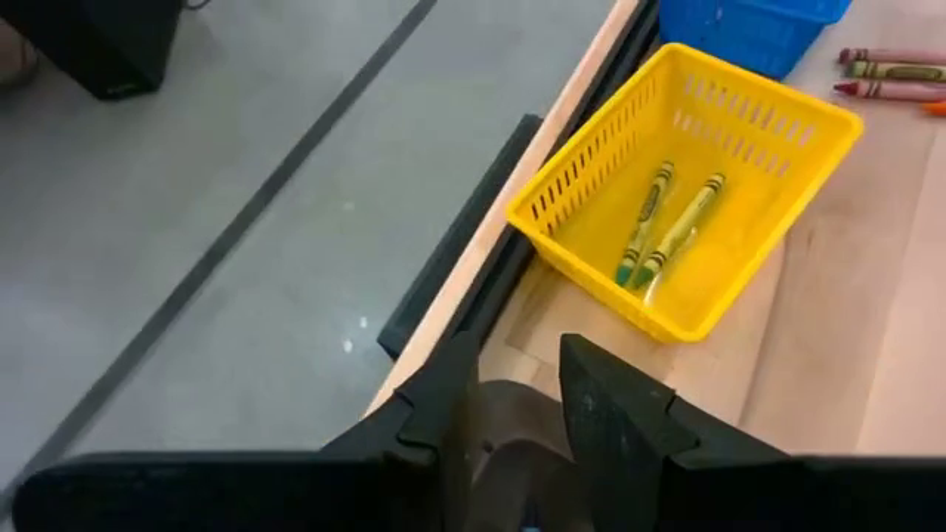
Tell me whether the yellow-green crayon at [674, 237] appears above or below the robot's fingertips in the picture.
above

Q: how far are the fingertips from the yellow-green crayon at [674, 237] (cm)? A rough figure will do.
20

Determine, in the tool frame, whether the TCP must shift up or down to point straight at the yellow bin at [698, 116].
up

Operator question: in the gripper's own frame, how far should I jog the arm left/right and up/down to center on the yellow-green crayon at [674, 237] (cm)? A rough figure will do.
right by 10 and down by 2

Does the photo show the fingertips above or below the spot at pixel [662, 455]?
above

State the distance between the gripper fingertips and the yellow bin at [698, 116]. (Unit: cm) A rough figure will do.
25

